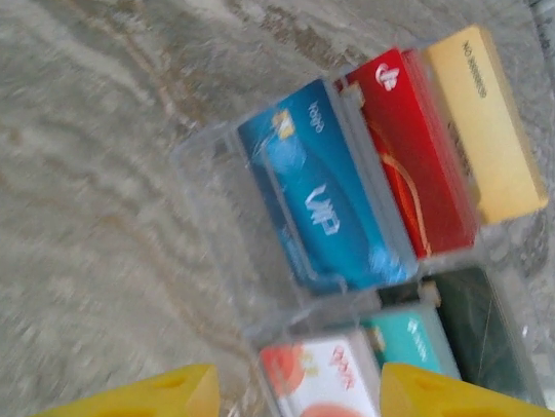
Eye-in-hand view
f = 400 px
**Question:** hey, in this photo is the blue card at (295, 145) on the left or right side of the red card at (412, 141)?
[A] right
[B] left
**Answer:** [B] left

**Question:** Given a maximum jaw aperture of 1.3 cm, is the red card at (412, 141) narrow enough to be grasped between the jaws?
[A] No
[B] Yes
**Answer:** [A] No

